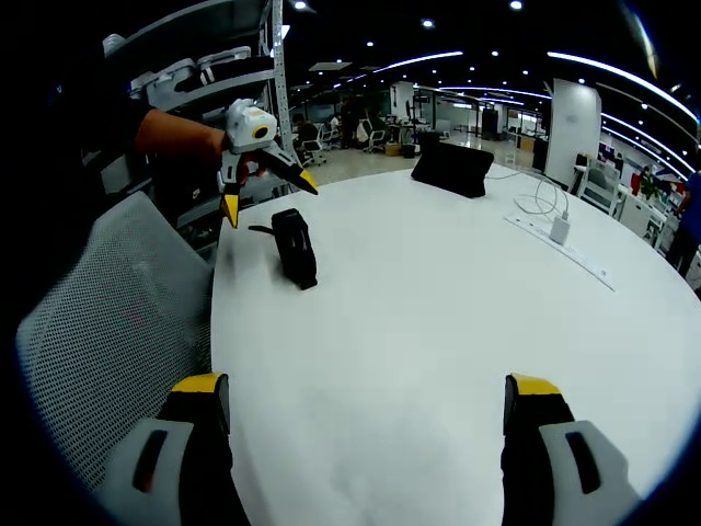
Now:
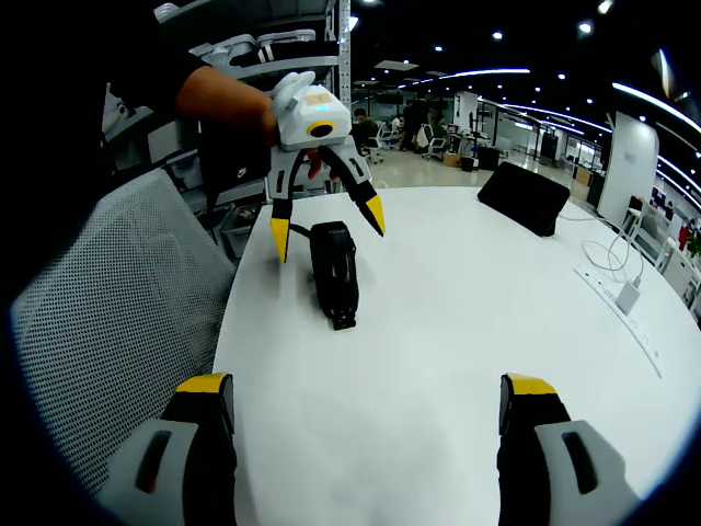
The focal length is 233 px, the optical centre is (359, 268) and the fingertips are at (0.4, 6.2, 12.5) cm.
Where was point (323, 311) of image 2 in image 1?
[291, 279]
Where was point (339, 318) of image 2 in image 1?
[303, 282]
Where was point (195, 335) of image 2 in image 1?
[188, 337]
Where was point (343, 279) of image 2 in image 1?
[301, 248]
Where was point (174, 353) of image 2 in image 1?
[171, 353]
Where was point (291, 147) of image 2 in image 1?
[238, 149]
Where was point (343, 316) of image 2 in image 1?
[306, 279]
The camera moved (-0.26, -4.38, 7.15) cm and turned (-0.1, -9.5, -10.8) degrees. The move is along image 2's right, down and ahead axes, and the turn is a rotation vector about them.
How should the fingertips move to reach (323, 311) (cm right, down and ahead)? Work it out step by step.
Same point in image 1: (291, 279)
Lens distortion: small
Corrected for the turn = (291, 279) rotated by (0.1, 9.5, 10.8) degrees = (330, 269)
Disparity in y = 269 - 311 = -42 px
Pixels from centre = 269 - 268 = 1 px
Depth = (focal length × move down - pixels from centre × move ahead) / disparity = (233 × (-4.38) - 1 × 7.15) / (-42) = (-1020.54 - 7.15) / (-42) = -1027.69 / (-42) = 24.5 cm
Right of the camera = (x - centre x) × depth / focal length = (323 - 359) × 24.5 / 233 = -3.8 cm
Down from the camera = (y - centre y) × depth / focal length = (311 - 268) × 24.5 / 233 = 4.5 cm
Offset = (right, down, depth) - fingertips = (-3.8, 4.5, 24.5) - (0.4, 6.2, 12.5) = (-4.2, -1.7, 12.0) cm
Between the fingers? no
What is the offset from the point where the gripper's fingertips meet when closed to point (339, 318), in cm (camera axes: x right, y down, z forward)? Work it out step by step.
Same point in image 1: (303, 282)
Lens distortion: small
Corrected for the turn = (303, 282) rotated by (0.1, 9.5, 10.8) degrees = (341, 274)
Disparity in y = 274 - 318 = -44 px
Pixels from centre = 274 - 268 = 6 px
Depth = (focal length × move down - pixels from centre × move ahead) / disparity = (233 × (-4.38) - 6 × 7.15) / (-44) = (-1020.54 - 42.9) / (-44) = -1063.44 / (-44) = 24.2 cm
Right of the camera = (x - centre x) × depth / focal length = (339 - 359) × 24.2 / 233 = -2.1 cm
Down from the camera = (y - centre y) × depth / focal length = (318 - 268) × 24.2 / 233 = 5.2 cm
Offset = (right, down, depth) - fingertips = (-2.1, 5.2, 24.2) - (0.4, 6.2, 12.5) = (-2.5, -1.0, 11.7) cm
Between the fingers? no
